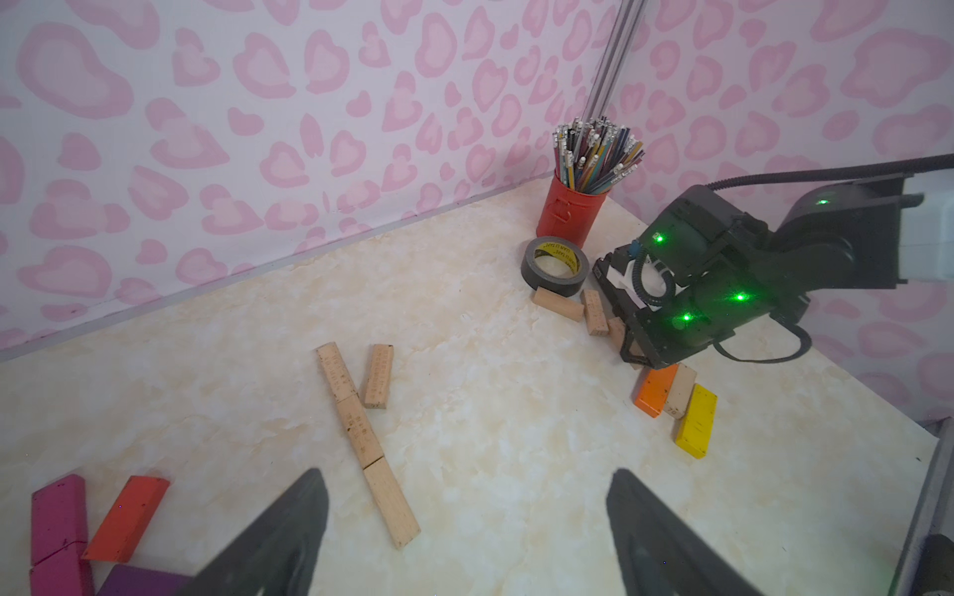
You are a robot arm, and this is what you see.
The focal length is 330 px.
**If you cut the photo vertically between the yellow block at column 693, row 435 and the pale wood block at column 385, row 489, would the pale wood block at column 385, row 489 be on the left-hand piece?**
yes

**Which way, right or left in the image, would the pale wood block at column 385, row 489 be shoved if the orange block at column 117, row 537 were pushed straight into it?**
right

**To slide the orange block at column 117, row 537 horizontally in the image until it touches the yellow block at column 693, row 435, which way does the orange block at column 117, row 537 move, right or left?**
right

